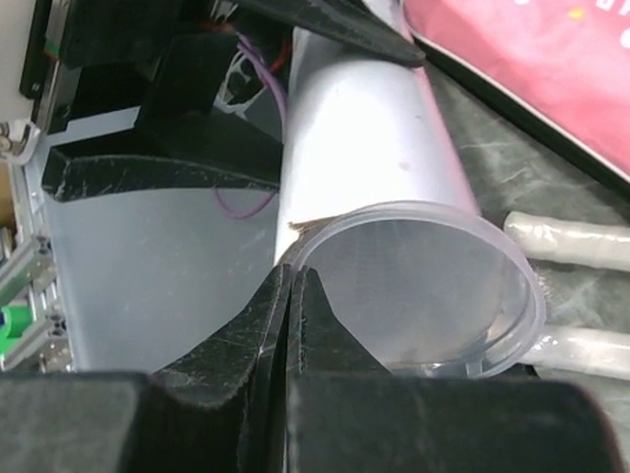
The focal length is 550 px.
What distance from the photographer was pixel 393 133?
0.167 meters

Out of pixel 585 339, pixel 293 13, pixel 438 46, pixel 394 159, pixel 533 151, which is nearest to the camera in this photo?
pixel 394 159

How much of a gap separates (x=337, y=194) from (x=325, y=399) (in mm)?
118

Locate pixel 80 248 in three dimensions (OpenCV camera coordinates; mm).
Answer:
(-301, 15, 696)

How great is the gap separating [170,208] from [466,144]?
33.4 centimetres

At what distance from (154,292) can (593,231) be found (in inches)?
17.38

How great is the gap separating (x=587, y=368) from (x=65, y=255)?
24.96 inches

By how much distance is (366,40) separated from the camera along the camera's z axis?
0.198 metres

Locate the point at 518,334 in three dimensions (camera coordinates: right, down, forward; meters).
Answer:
(0.060, 0.028, 0.160)

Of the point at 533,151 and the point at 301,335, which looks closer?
the point at 301,335

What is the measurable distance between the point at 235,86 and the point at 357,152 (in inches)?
15.65

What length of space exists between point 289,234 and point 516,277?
0.212 feet

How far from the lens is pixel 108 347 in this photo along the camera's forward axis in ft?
2.086

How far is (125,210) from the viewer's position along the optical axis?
643mm

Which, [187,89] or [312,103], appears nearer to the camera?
[312,103]

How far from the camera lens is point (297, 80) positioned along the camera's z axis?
222mm

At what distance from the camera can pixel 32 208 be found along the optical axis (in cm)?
78.4

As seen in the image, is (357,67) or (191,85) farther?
(191,85)

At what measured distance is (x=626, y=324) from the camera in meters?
0.321

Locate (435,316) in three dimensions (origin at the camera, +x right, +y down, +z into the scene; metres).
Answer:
(0.037, 0.024, 0.168)

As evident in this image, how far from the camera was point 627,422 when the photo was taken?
1.036ft

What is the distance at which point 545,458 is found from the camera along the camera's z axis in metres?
0.031

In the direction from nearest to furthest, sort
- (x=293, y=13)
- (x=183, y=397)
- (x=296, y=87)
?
(x=183, y=397) < (x=293, y=13) < (x=296, y=87)
